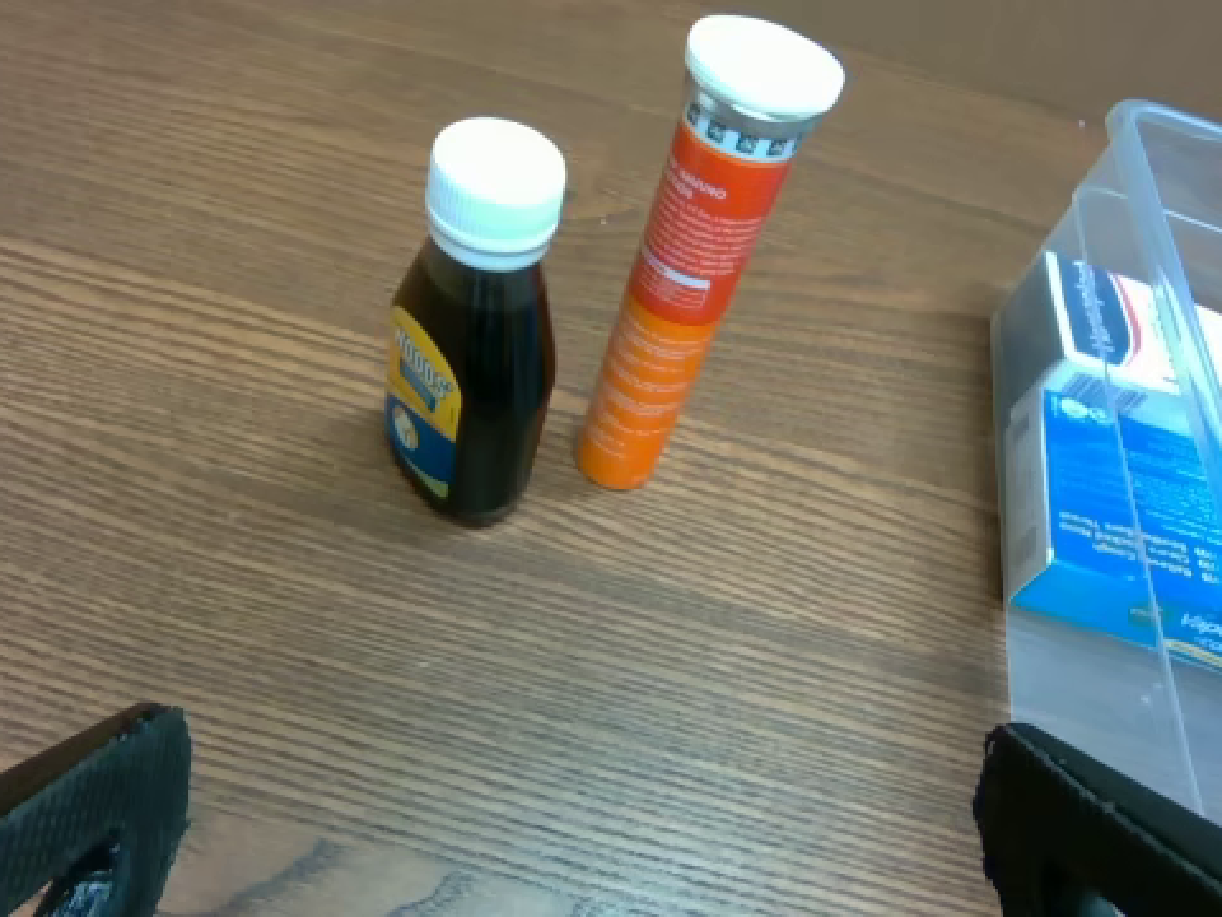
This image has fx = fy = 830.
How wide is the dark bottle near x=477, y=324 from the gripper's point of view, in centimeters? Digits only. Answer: 4.2
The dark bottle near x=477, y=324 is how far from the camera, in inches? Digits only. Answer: 7.7
